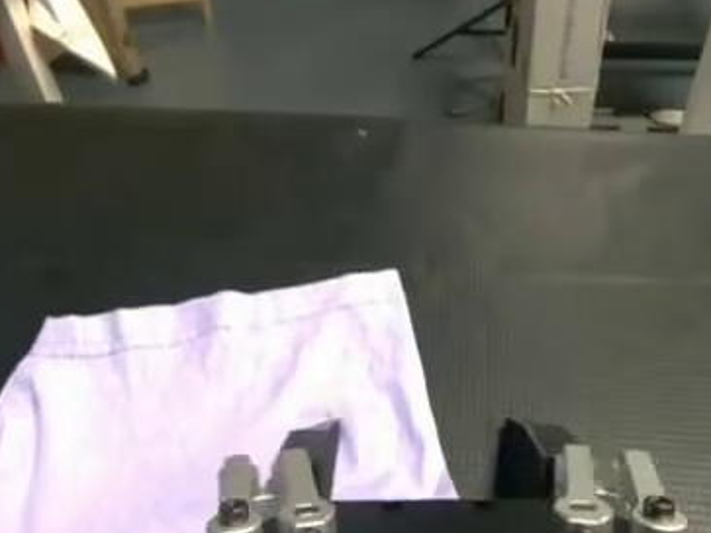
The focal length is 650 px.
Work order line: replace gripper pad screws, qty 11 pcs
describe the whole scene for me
A pale, white-to-lilac piece of fabric with a stitched hem lies on a dark surface, with gripper parts along the bottom edge of the frame. Beyond the surface there's a grey floor with some wooden pieces at the top left and a pale upright box-like item with a tied string at the top right.
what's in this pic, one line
A gripper's view of a light-coloured cloth item lying on a dark work surface, with a cluttered room floor behind it.
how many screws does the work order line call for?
11 pcs
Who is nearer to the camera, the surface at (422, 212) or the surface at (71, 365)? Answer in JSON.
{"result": "surface at (71, 365)"}
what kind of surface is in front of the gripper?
It's a dark, nearly black flat surface with a fine ribbed texture in places.
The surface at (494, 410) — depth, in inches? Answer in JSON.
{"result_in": 9.1}
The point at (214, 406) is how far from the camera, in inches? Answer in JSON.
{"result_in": 9.4}
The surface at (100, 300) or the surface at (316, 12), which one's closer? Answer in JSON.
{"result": "surface at (100, 300)"}
